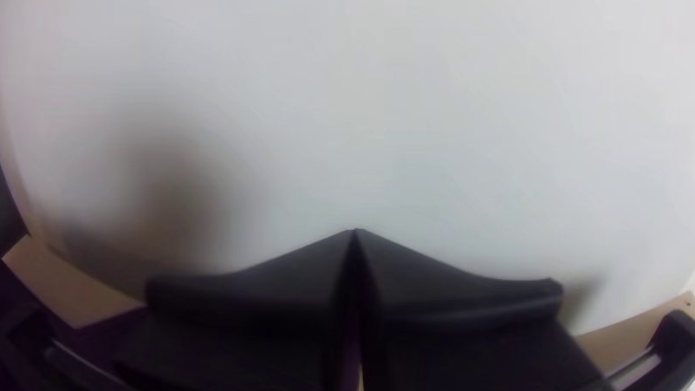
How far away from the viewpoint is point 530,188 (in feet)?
0.826

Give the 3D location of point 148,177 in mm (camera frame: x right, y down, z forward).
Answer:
(-258, -16, 324)

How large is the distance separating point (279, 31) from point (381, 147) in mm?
134

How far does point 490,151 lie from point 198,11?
0.301 m

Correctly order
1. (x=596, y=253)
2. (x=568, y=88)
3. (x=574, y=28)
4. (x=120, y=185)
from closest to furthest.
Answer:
(x=574, y=28)
(x=568, y=88)
(x=596, y=253)
(x=120, y=185)

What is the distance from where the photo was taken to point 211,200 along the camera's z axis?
32.0 centimetres

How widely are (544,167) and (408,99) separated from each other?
149 millimetres

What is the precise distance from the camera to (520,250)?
0.291 meters

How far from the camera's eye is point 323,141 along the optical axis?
26.2 cm

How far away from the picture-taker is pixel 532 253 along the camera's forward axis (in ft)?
0.955

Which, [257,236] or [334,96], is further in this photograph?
[257,236]

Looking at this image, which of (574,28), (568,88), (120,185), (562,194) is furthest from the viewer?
(120,185)

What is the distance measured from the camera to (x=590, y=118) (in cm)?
20.4

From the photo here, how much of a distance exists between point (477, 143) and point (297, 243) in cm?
21.4

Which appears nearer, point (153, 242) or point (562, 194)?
point (562, 194)

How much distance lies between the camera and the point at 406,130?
0.244 meters

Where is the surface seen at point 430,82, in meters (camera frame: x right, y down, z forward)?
(0.066, -0.089, 0.220)

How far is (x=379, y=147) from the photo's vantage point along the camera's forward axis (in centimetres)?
25.6

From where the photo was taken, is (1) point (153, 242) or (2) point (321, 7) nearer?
(2) point (321, 7)

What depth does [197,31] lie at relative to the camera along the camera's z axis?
224mm

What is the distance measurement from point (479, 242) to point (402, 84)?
18.3 cm

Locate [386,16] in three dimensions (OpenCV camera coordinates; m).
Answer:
(0.030, -0.137, 0.197)

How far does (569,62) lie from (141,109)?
1.462 ft
